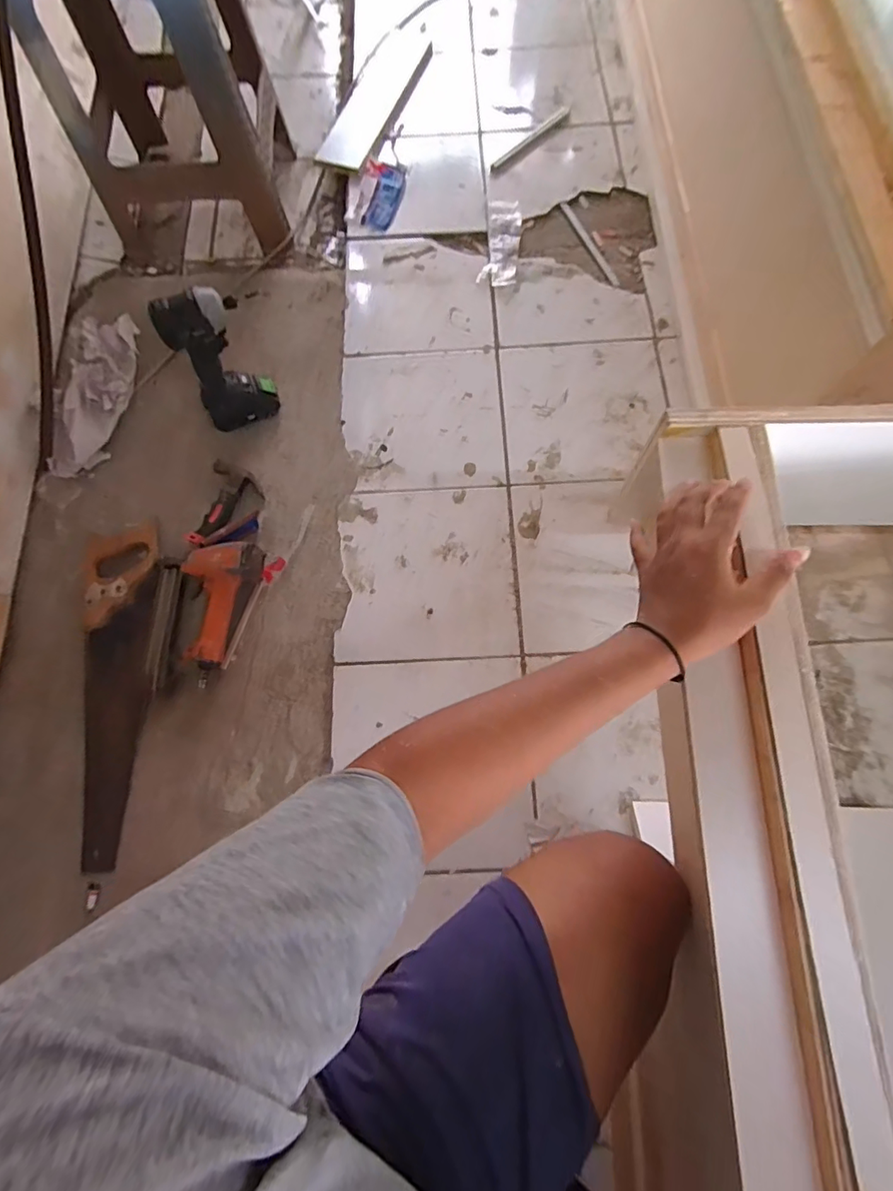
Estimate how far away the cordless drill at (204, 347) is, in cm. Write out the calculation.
Edge pixels: (182, 290), (247, 426)
Actual size: about 24.8 cm
Size in pixels = sqrt((247 - 182)^2 + (426 - 290)^2) = 151 px
Focal length: about 500 px
Depth = focal length * actual size / size in pixels = 500 * 24.8 / 151 = 82.1 cm
